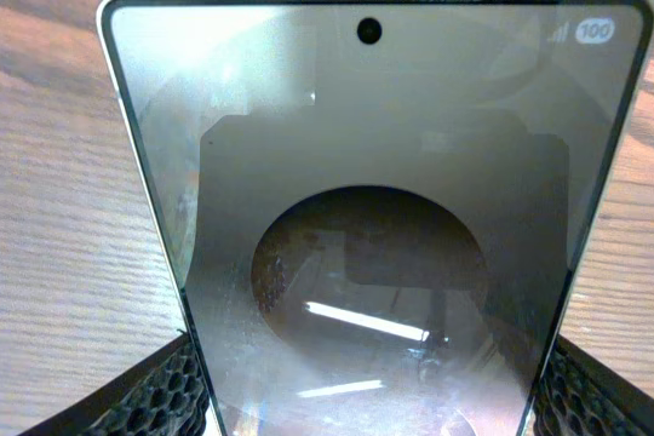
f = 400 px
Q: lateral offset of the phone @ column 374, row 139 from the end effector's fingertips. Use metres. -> 0.003 m right.
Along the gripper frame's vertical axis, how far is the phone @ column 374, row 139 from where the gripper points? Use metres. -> 0.053 m up.
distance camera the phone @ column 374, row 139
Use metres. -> 0.075 m.
